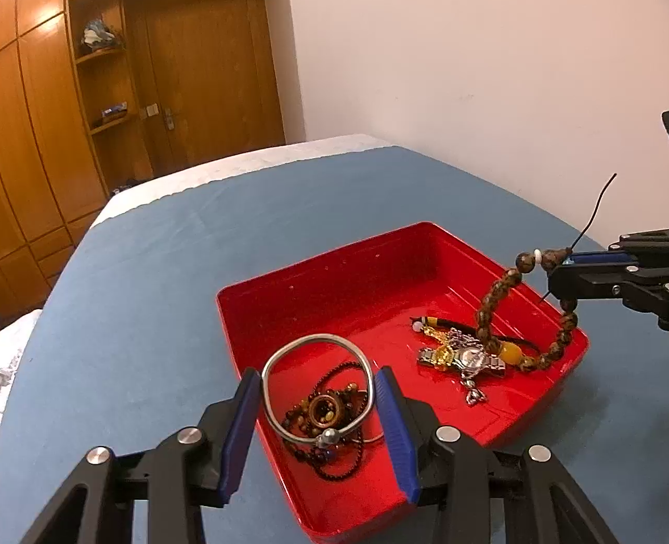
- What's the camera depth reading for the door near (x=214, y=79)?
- 1974mm
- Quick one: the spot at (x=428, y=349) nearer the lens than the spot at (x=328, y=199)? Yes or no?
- yes
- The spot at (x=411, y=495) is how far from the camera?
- 62mm
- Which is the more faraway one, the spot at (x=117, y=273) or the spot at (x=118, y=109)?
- the spot at (x=118, y=109)
